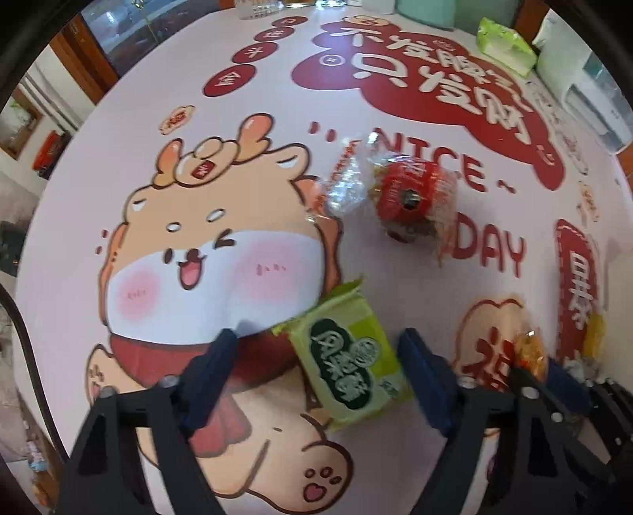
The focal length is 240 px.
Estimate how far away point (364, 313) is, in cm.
10.5
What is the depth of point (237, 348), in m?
0.12
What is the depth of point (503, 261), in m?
0.13
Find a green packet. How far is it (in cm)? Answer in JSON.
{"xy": [348, 358], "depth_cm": 10.2}
